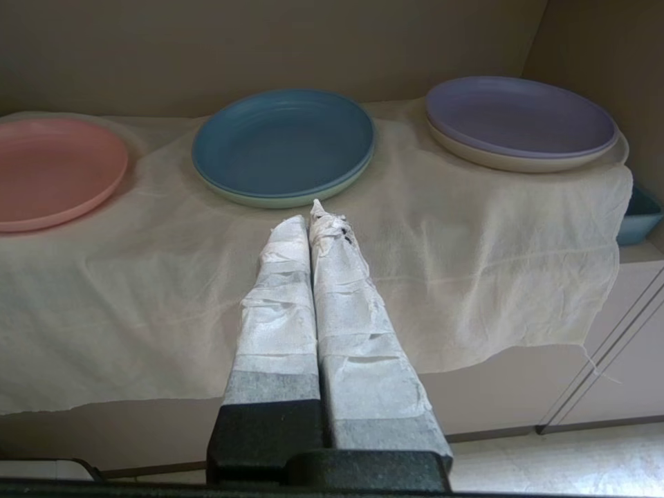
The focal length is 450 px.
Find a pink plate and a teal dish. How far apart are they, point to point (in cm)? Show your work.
Pink plate: at (25, 172), depth ≈ 48.8 cm
Teal dish: at (640, 214), depth ≈ 46.0 cm
Offset in the image plane ≈ 65.6 cm
Depth offset = 48.8 - 46.0 = 2.8 cm
Total distance = √(offset in the image plane² + depth offset²) = √(65.6² + 2.8²) = 65.7 cm
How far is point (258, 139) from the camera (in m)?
0.52
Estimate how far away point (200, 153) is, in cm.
48.2
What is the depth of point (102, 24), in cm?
57.1
